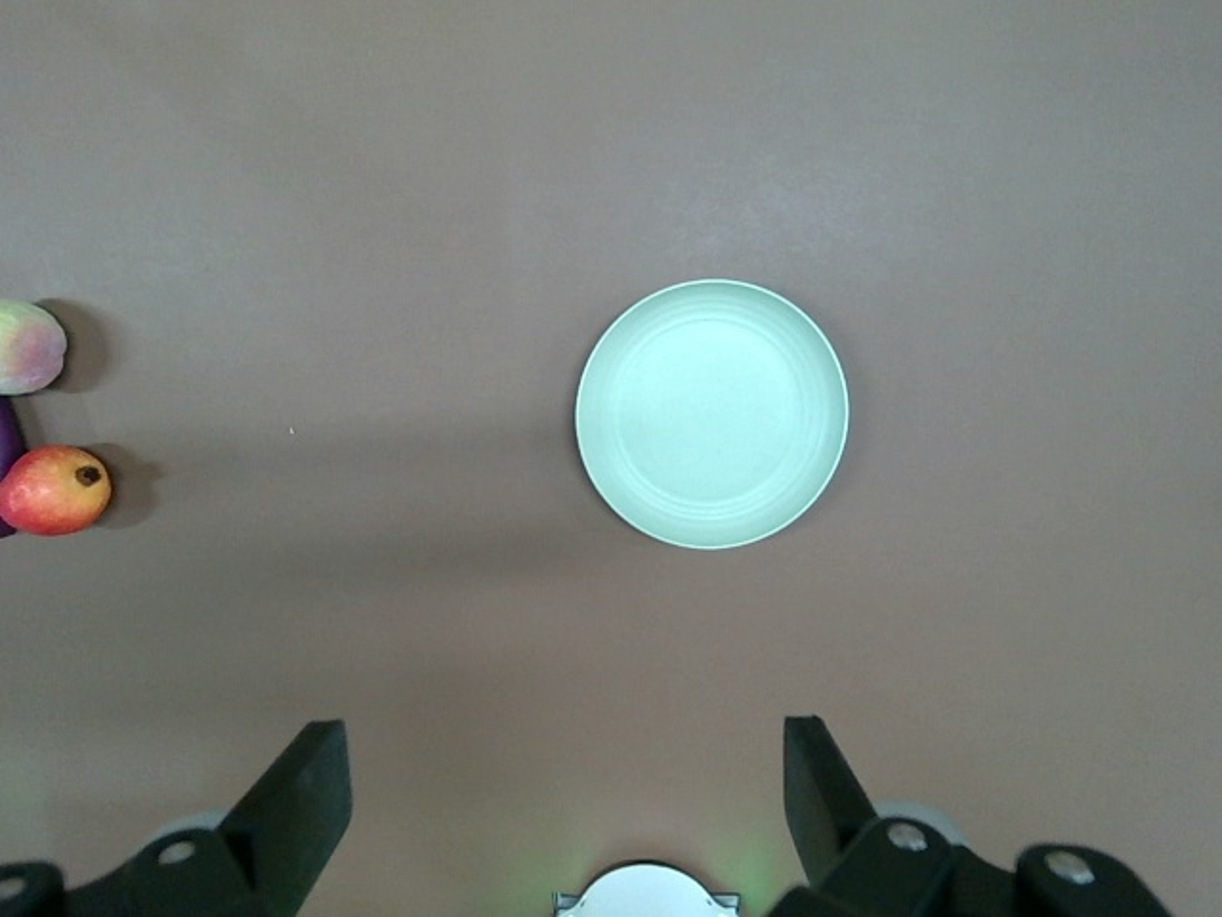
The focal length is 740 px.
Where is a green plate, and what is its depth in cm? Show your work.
Position in the image: (711, 415)
Opposite edges: (575, 414), (848, 414)
Apparent size = 848 − 575 = 273 px
Physical size ≈ 22.7 cm
Distance from the camera = focal length × physical size / apparent size = 740 × 22.7 / 273 = 61.5 cm
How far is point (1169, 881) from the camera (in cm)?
70.5
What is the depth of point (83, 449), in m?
0.66
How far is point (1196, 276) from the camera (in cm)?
59.3
